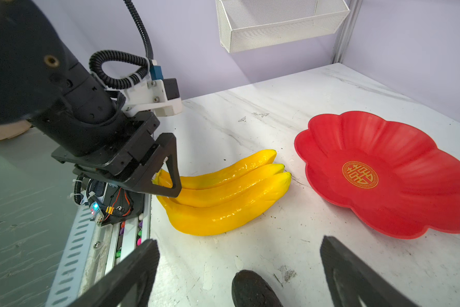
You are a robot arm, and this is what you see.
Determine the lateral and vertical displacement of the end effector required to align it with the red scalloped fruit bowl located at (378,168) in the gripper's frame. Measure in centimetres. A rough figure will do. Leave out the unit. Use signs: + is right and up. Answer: (28, -10)
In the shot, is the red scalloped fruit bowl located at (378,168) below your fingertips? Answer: no
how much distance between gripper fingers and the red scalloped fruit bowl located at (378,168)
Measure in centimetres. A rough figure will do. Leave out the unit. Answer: 37
